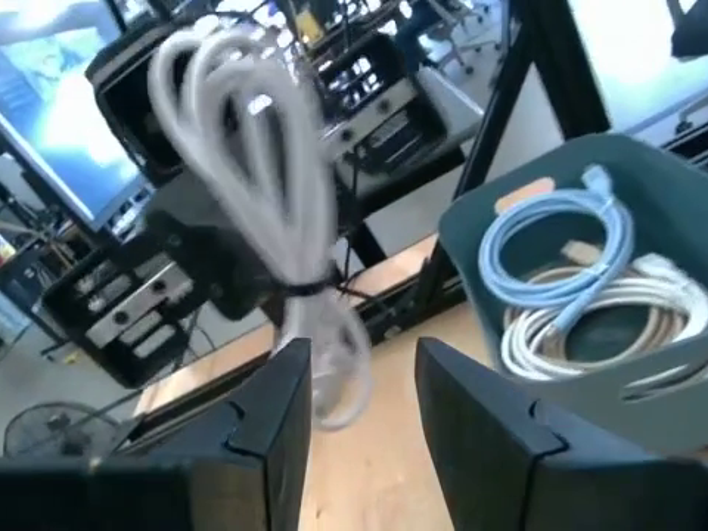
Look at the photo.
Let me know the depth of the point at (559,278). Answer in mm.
The camera is 454 mm from the point at (559,278).
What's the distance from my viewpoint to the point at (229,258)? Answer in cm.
I'd say 19 cm.
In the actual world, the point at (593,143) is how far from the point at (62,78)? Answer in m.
It's about 0.97 m.
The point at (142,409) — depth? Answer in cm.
Depth: 74 cm.
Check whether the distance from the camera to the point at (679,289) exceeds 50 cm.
No
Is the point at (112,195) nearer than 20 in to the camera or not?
No
